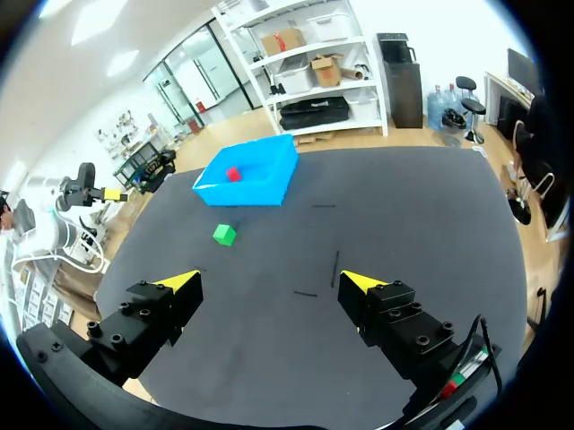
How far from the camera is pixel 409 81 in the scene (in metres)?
1.093

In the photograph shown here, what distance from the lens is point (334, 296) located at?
23.3 centimetres

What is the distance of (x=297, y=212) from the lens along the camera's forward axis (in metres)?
0.361

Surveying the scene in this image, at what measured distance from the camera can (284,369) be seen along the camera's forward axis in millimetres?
184

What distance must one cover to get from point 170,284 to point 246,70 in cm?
191.6

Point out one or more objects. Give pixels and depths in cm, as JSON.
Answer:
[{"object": "green cube", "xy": [225, 235], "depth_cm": 35.5}]

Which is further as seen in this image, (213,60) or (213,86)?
(213,86)

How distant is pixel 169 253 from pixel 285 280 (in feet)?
1.079

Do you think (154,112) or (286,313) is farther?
(154,112)

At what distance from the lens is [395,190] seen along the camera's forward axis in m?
0.301

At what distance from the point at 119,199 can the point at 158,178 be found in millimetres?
2143

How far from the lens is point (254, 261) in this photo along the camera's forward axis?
0.325 metres

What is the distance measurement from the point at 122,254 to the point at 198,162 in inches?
91.90

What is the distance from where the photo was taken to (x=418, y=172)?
300 mm

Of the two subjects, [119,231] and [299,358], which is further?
[119,231]

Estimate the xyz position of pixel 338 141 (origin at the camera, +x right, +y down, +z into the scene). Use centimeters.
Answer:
(60.2, -65.4, 171.0)

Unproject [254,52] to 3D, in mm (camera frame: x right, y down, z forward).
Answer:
(-397, -2755, 2480)

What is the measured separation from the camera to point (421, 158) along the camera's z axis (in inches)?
12.50
